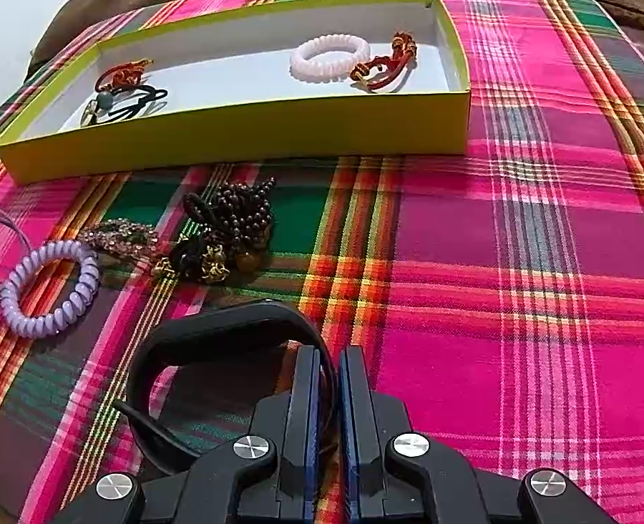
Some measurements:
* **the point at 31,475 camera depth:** 120 mm.
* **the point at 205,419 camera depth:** 132 mm.
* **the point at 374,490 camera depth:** 67 mm.
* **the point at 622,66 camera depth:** 236 mm.
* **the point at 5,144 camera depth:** 212 mm.
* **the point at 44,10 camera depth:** 1309 mm.
